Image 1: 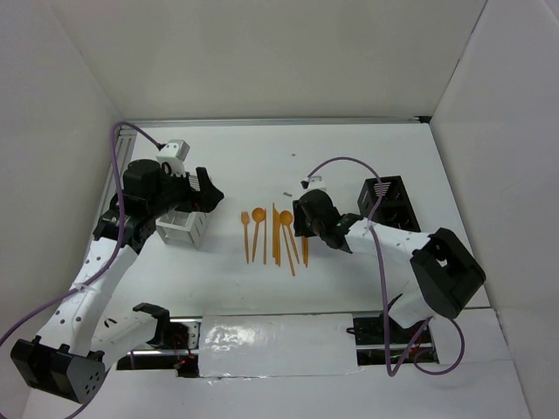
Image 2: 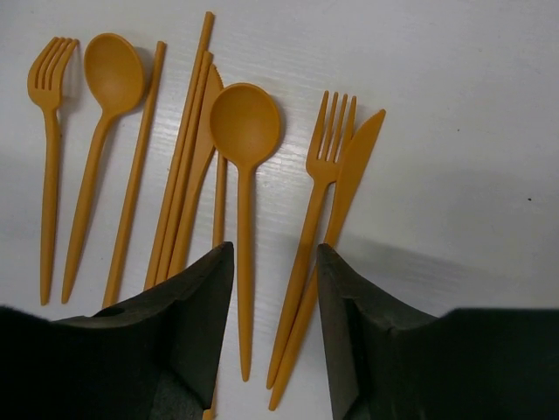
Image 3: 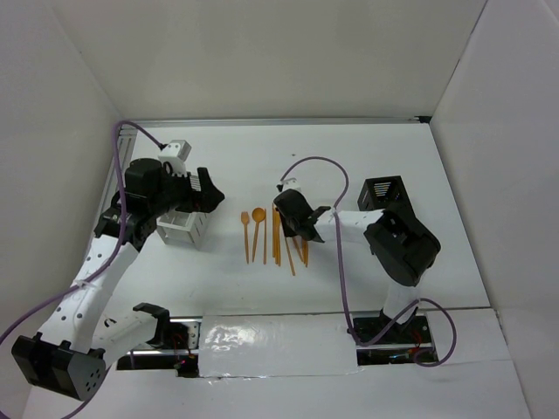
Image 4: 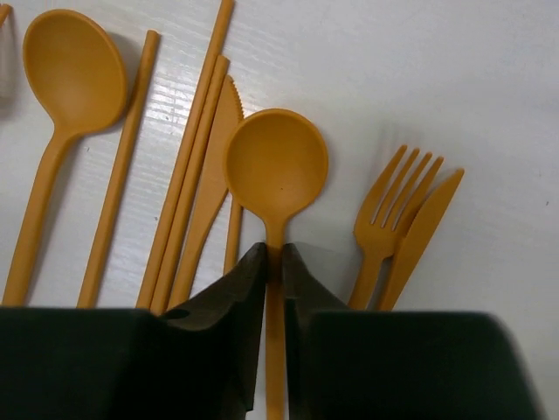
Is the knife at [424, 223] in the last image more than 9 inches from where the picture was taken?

No.

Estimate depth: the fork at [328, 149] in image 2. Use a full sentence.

The fork at [328, 149] in image 2 sits 7.6 inches from the camera.

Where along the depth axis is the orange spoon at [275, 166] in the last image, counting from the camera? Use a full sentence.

The distance between the lens and the orange spoon at [275, 166] in the last image is 5.5 inches.

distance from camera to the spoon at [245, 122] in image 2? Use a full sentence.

The depth at the spoon at [245, 122] in image 2 is 7.7 inches.

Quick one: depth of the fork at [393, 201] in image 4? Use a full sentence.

The estimated depth of the fork at [393, 201] in image 4 from the camera is 5.8 inches.

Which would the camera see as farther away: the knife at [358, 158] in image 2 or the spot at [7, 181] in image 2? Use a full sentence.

In terms of distance to the camera, between the knife at [358, 158] in image 2 and the spot at [7, 181] in image 2 the larger belongs to the spot at [7, 181] in image 2.

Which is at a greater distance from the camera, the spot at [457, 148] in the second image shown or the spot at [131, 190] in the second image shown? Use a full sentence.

Of the spot at [457, 148] in the second image shown and the spot at [131, 190] in the second image shown, the more distant from the viewpoint is the spot at [131, 190] in the second image shown.

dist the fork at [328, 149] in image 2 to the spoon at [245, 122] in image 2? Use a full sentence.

The Euclidean distance from the fork at [328, 149] in image 2 to the spoon at [245, 122] in image 2 measures 1.9 inches.

